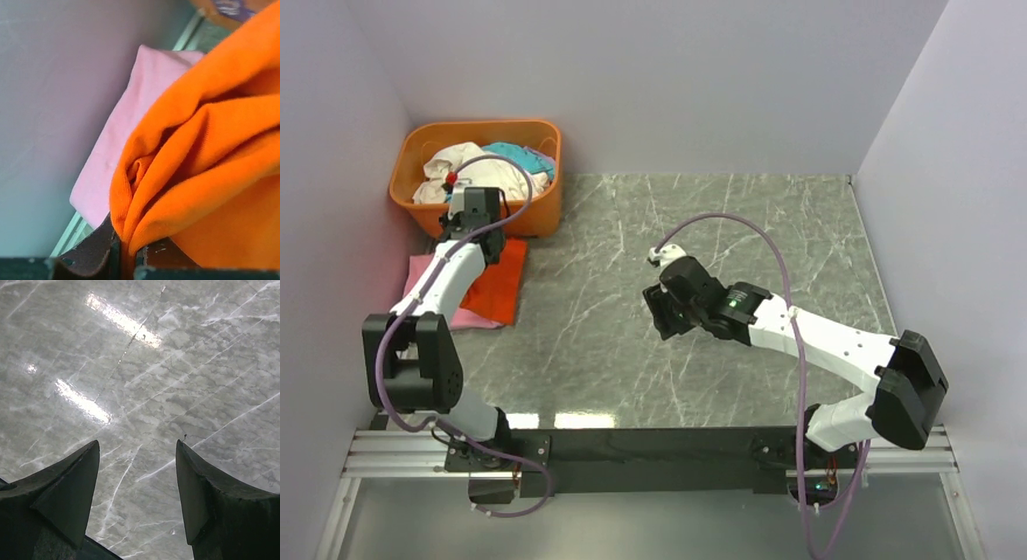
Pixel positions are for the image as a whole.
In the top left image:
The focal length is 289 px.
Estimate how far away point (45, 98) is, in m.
0.27
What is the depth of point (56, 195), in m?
0.37
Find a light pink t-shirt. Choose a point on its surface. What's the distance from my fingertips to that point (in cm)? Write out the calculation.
Where the fingertips would meet: pixel (135, 210), depth ≈ 14.9 cm
Light pink t-shirt: pixel (134, 115), depth ≈ 31.2 cm
Forward = object depth − fingertip depth = 31.2 − 14.9 = 16.3 cm
Right of the fingertips ≈ -0.8 cm
Down from the fingertips ≈ -8.3 cm
Total distance = √(forward² + right² + down²) = √(16.3² + (-0.8)² + (-8.3)²) = 18.3 cm
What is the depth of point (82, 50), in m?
0.27
